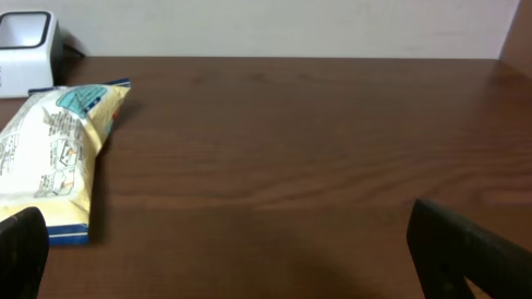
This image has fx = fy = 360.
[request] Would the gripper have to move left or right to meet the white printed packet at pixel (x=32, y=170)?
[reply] Left
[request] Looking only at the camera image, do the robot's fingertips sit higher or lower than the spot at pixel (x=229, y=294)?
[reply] Higher
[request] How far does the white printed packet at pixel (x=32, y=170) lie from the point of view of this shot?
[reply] Approximately 30.2 centimeters
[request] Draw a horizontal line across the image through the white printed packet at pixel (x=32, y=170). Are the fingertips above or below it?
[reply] Below
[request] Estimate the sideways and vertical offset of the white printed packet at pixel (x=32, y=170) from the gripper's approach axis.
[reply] 16.4 centimeters to the left / 10.3 centimeters down
